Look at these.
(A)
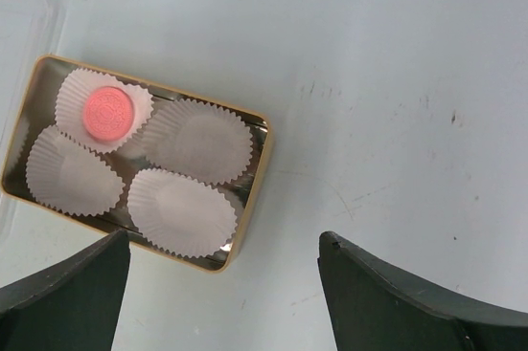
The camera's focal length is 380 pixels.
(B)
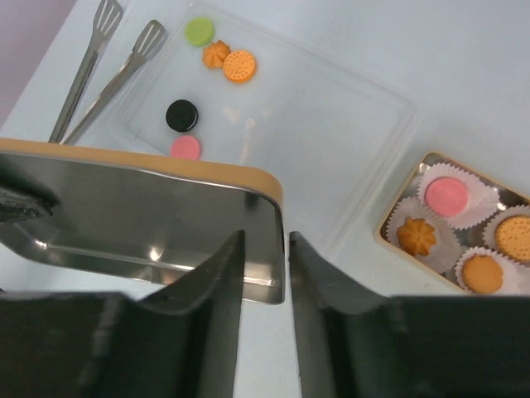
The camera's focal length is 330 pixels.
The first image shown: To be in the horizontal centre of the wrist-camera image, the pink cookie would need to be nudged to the right.
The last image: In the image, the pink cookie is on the right.
